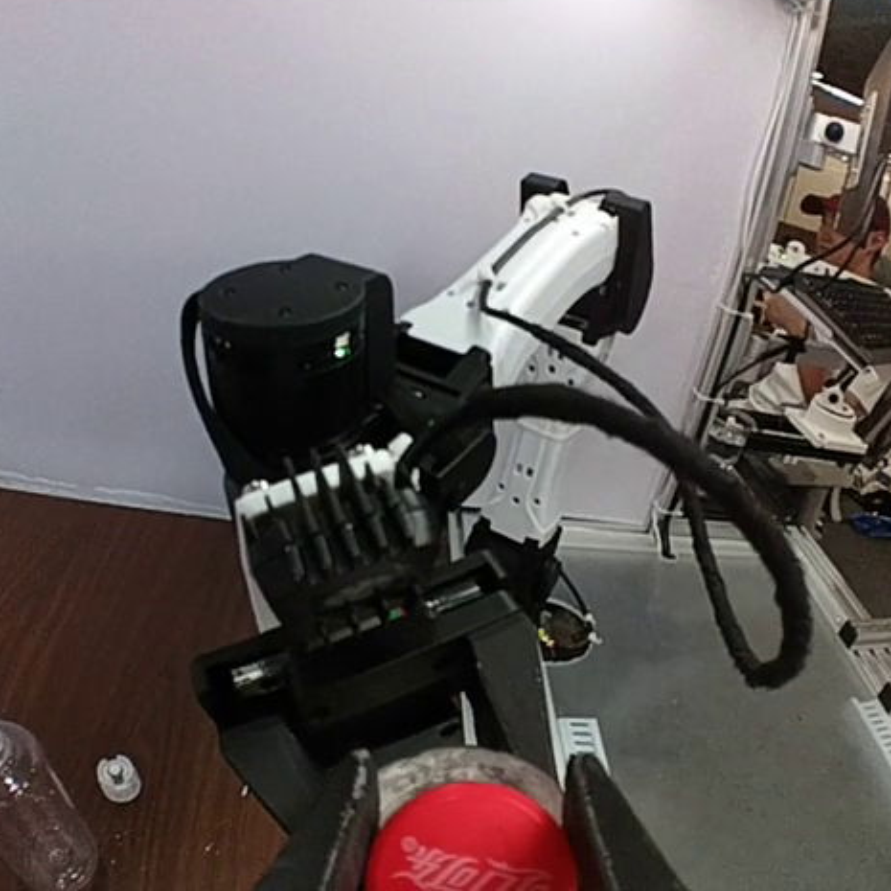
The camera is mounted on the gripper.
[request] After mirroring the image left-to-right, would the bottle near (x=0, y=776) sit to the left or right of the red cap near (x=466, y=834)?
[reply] right
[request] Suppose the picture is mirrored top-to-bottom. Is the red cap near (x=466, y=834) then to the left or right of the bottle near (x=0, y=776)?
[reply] right
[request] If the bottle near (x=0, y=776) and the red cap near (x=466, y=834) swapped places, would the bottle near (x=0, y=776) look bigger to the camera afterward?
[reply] yes
